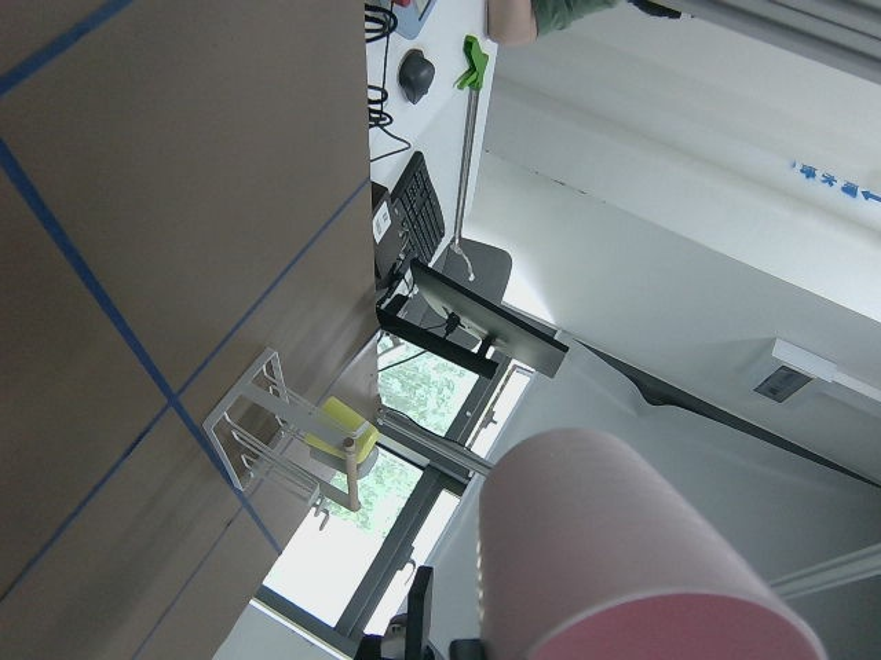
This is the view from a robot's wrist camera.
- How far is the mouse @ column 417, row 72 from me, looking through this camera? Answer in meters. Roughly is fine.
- I'd say 1.06m.
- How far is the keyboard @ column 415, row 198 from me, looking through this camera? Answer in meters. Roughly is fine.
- I'd say 1.36m.
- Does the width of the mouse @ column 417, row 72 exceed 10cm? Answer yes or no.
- No
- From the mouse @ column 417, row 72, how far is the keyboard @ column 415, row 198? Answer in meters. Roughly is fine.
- Straight line: 0.33m.
